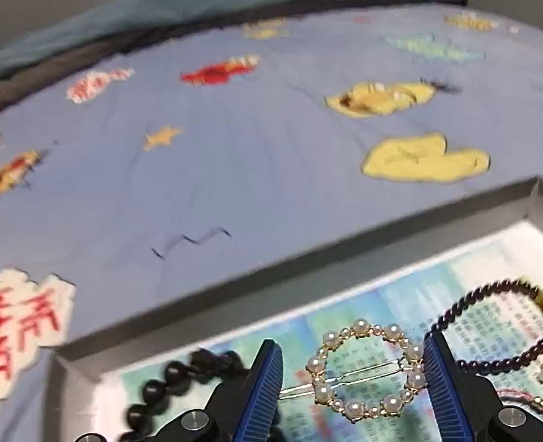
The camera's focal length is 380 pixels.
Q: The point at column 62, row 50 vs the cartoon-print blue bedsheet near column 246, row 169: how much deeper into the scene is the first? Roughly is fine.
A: 0.46 metres
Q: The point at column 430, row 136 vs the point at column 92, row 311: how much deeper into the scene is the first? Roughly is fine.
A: 0.09 metres
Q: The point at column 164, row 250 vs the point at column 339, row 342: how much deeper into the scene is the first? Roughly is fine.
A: 0.11 metres
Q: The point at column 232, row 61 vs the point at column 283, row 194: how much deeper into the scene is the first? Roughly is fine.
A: 0.32 metres
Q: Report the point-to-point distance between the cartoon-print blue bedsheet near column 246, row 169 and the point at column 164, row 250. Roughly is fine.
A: 0.10 metres
